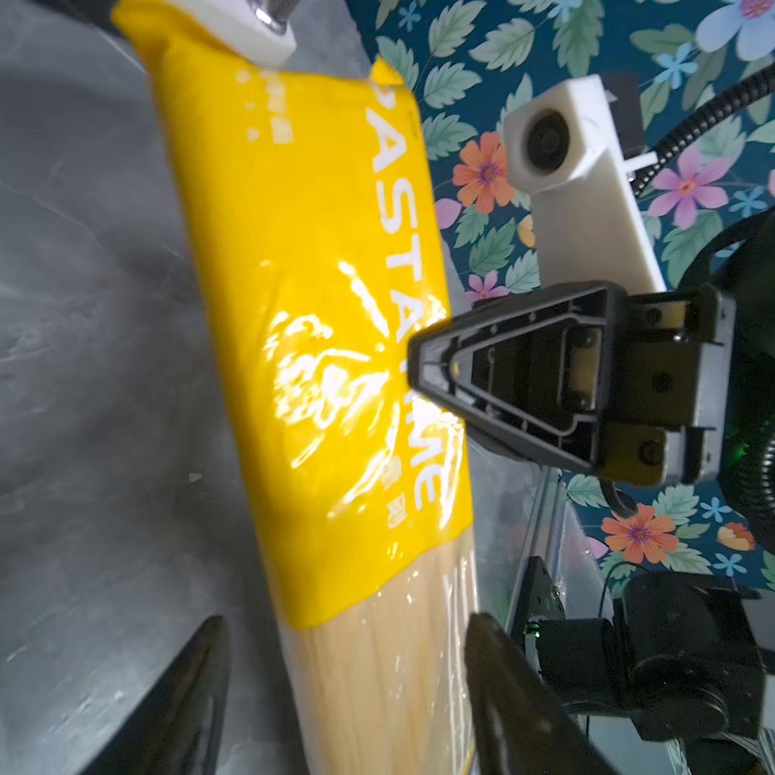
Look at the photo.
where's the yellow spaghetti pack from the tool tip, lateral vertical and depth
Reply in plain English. Estimate: 1.3 centimeters left, 8.9 centimeters up and 6.7 centimeters forward.
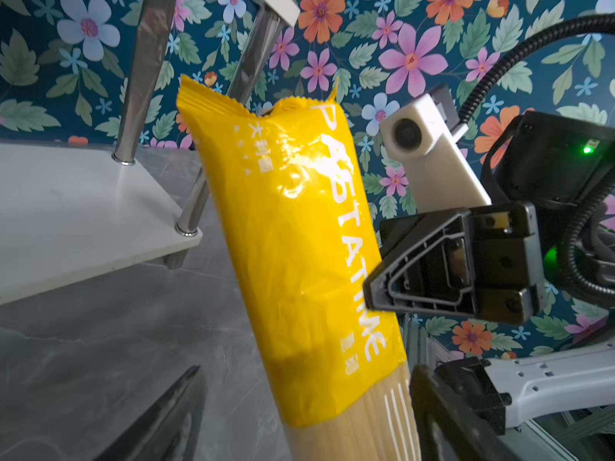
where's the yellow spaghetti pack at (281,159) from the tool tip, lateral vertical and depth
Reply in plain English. Estimate: 1.3 centimeters left, 6.2 centimeters up and 6.2 centimeters forward.
